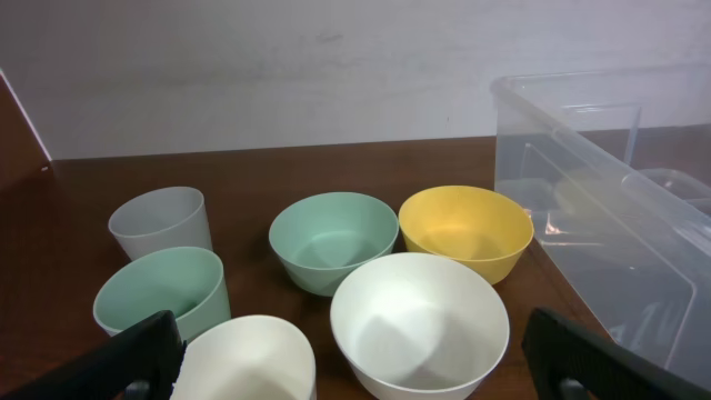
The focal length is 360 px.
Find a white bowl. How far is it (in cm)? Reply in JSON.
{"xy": [420, 318], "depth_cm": 28.3}
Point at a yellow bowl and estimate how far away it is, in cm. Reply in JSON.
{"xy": [464, 223], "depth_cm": 38.9}
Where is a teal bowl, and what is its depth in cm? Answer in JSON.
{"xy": [334, 231], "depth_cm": 39.3}
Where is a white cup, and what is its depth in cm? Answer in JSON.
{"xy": [144, 218], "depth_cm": 32.7}
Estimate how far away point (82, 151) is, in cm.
63.6
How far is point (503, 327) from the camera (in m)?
0.229
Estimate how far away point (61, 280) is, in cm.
36.6
